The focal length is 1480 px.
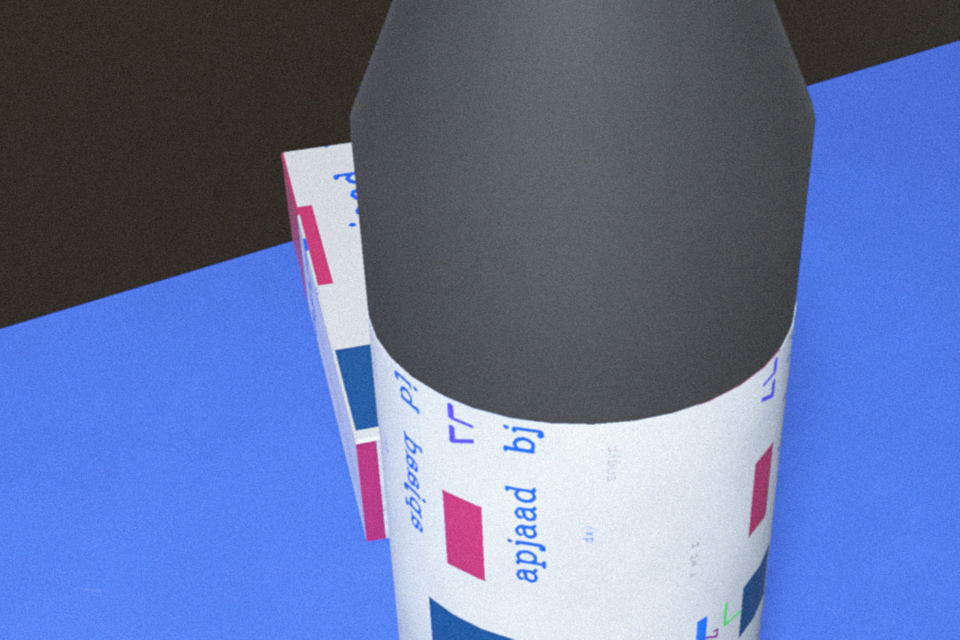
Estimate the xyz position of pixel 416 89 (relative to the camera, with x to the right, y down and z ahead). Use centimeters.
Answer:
(-0.9, -3.4, 22.0)

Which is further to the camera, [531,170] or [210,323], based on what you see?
[210,323]

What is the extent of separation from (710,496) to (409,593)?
0.066 meters

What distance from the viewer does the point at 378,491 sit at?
0.416m

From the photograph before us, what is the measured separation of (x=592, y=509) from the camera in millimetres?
244

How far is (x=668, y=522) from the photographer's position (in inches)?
9.79

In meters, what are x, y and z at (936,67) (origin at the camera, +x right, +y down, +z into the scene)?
(0.204, -0.113, 0.659)

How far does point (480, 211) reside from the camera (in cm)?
21.5

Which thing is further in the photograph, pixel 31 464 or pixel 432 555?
pixel 31 464

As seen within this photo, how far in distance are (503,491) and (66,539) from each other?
22.8 cm

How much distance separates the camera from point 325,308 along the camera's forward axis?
0.456m

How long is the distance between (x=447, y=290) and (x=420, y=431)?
0.034 m

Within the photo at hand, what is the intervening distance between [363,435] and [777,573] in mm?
121

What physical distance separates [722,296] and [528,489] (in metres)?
0.046

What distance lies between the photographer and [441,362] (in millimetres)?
237

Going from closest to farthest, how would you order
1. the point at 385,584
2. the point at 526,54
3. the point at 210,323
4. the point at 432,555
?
the point at 526,54, the point at 432,555, the point at 385,584, the point at 210,323

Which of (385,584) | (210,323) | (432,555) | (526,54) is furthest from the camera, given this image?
(210,323)

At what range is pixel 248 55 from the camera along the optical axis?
2261mm

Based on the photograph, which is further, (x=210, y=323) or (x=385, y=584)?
(x=210, y=323)

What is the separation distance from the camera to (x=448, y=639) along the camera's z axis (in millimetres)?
277

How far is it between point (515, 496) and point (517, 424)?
0.016 meters

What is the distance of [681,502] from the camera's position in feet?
0.811

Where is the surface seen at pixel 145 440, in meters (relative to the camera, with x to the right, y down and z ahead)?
(-0.106, 0.038, 0.468)
